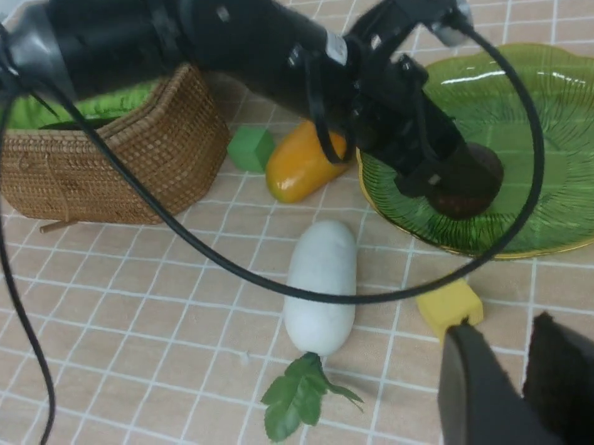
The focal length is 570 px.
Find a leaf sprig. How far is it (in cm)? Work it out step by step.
Position in the image: (300, 395)
Edges: (289, 365), (316, 422)
Size in pixels = √((316 - 289)² + (422 - 365)²) = 63 px
Actual size ≈ 4.6 cm
Distance = focal length · actual size / size in pixels = 570 · 4.6 / 63 = 41.6 cm
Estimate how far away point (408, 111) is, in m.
0.367
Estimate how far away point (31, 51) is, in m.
0.284
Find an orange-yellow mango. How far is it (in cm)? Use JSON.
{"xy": [300, 163], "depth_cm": 52.9}
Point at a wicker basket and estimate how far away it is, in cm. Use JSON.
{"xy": [150, 156], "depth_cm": 53.6}
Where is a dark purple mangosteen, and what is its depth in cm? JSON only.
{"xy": [463, 206], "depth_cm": 45.5}
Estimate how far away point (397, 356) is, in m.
0.435
